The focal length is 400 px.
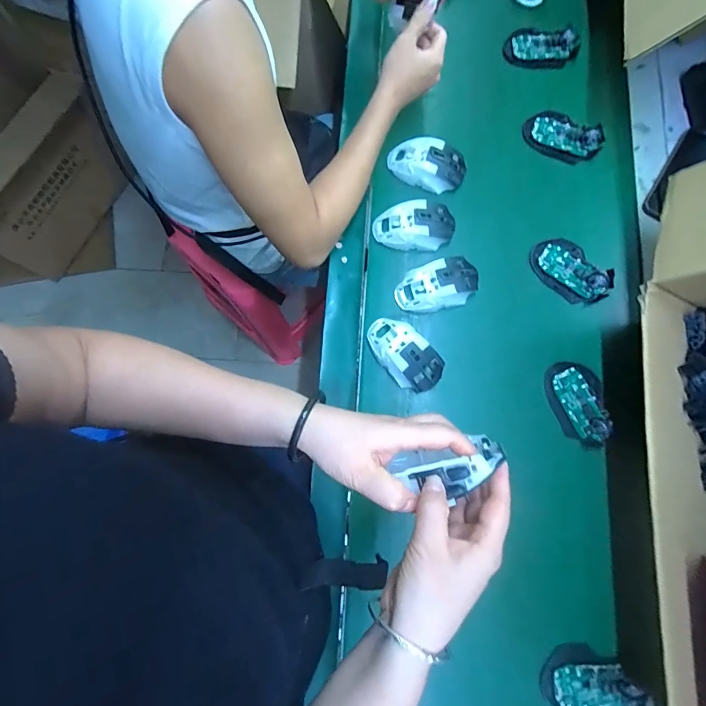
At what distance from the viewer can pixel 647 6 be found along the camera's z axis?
48.3 cm

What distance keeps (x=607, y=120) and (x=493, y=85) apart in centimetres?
18.5

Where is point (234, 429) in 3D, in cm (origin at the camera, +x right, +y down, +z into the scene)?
(-9.5, 6.1, 32.4)

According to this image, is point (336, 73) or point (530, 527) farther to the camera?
point (336, 73)

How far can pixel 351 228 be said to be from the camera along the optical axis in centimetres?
59.6

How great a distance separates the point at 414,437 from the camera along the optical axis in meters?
0.31

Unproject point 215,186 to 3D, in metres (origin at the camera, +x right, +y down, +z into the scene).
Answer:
(-0.190, -0.228, 0.553)

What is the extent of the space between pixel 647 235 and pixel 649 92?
0.25m

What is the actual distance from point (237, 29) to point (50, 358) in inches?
12.46

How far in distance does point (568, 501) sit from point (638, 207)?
440mm

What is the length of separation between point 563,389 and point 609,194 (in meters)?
0.31

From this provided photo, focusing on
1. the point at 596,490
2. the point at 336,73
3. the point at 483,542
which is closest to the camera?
the point at 483,542

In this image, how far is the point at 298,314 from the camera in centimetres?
117.5

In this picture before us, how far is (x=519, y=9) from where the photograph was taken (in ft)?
2.14

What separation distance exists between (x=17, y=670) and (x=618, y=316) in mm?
684

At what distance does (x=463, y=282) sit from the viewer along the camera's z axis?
0.56 meters

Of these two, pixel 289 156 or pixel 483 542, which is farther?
pixel 289 156

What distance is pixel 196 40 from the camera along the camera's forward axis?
34.8 centimetres

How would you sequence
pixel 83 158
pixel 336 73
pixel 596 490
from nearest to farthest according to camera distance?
pixel 596 490 < pixel 336 73 < pixel 83 158

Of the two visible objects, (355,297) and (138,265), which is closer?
(355,297)

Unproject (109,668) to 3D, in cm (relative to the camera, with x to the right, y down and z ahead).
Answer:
(-13.3, 17.2, 22.4)

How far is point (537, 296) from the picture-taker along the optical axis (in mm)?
581

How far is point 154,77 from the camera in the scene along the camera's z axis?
36.3cm
